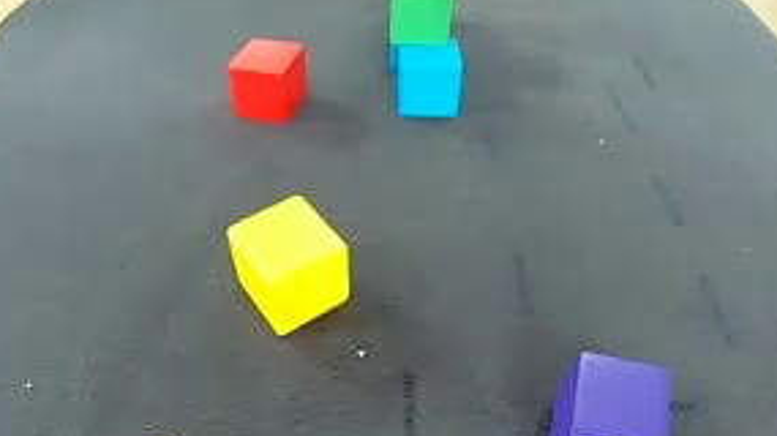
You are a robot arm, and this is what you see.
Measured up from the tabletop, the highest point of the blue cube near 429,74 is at 1 inch.
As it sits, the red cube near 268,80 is 1 inch tall.
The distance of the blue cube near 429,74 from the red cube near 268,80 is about 3 inches.
